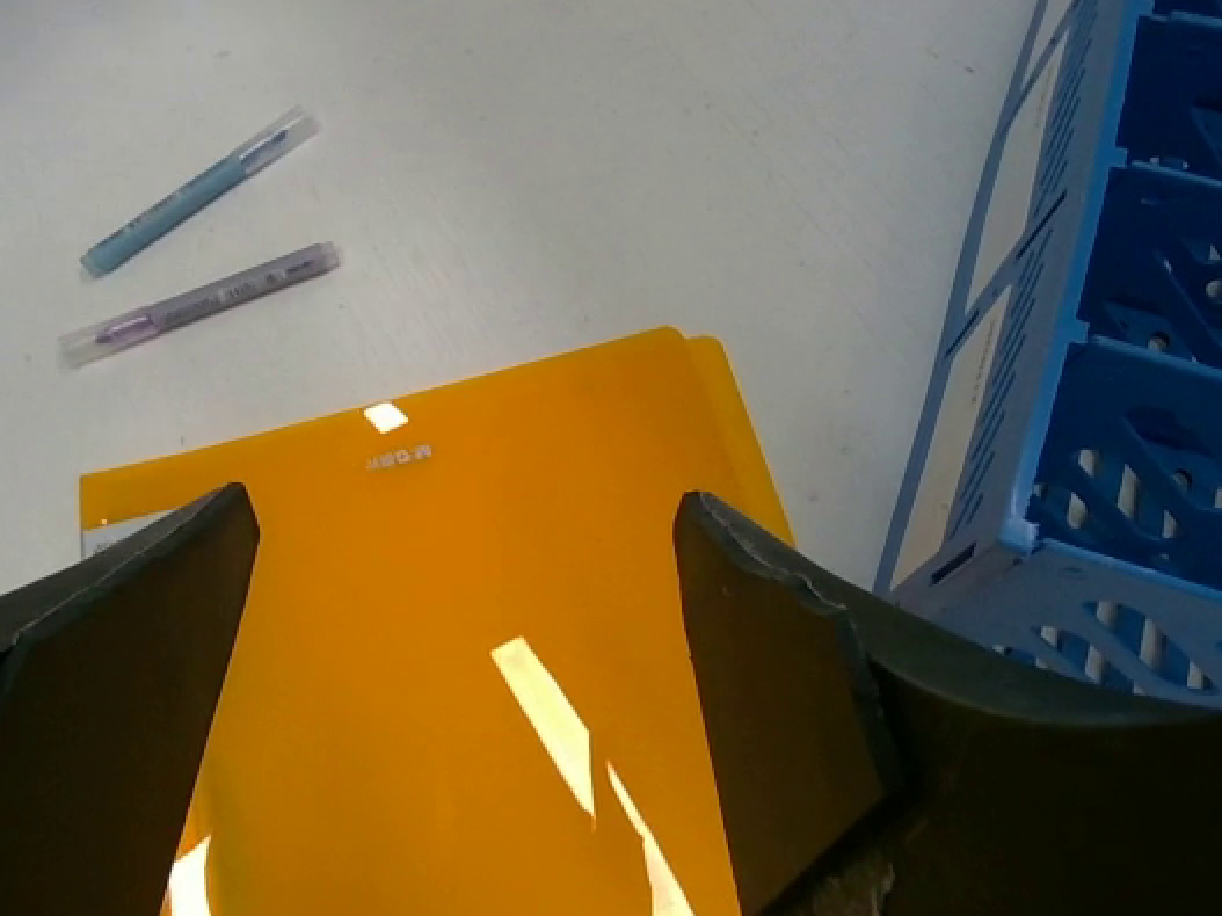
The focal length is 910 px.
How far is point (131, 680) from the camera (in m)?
0.101
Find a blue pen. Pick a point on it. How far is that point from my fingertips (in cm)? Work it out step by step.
Where the fingertips would meet: at (463, 514), depth ≈ 14.9 cm
Blue pen: at (293, 131), depth ≈ 41.8 cm
Ahead = object depth - fingertip depth = 41.8 - 14.9 = 26.9 cm
Right of the fingertips ≈ -9.0 cm
Down from the fingertips ≈ -14.6 cm
Straight-line distance = √(ahead² + right² + down²) = √(26.9² + (-9.0)² + (-14.6)²) = 31.9 cm
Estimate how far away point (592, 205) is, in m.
0.383
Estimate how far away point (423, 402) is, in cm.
35.0
